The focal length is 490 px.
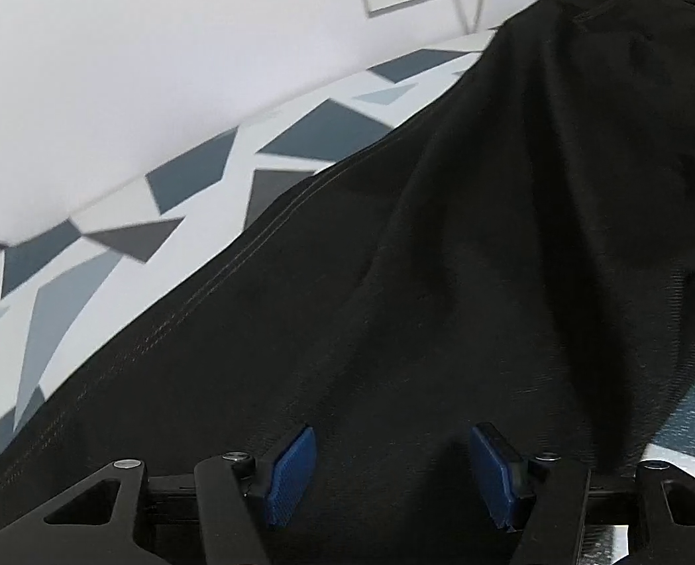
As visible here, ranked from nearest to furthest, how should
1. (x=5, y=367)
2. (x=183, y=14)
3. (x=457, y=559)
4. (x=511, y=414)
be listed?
(x=457, y=559)
(x=511, y=414)
(x=5, y=367)
(x=183, y=14)

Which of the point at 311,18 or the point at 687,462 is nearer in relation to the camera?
the point at 687,462

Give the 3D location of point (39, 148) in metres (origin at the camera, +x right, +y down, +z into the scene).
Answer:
(-0.307, -0.134, 0.403)

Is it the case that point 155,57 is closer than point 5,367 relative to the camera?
No

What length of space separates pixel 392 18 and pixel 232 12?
0.180m

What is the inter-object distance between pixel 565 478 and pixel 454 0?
0.567 meters

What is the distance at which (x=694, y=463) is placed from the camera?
14.3 centimetres

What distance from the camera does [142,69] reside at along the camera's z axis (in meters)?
0.406

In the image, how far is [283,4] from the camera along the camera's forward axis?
430 mm

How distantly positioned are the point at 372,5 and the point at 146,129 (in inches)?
10.56

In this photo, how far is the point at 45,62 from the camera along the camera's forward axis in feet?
1.177

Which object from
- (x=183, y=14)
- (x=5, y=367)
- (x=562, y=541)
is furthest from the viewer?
(x=183, y=14)

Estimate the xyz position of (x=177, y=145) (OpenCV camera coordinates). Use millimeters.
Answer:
(-175, -141, 469)

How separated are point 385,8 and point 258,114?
18.2 centimetres

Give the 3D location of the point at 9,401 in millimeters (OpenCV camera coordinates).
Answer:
(-202, 66, 233)

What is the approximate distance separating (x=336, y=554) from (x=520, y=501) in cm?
7.1

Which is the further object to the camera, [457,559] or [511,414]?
[511,414]

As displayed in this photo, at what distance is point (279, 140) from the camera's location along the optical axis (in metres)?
0.435

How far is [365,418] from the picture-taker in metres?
0.179

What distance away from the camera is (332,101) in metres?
0.473

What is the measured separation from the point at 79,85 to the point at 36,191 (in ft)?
0.383

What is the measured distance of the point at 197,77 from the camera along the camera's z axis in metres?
0.435

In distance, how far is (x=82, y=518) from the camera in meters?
0.072
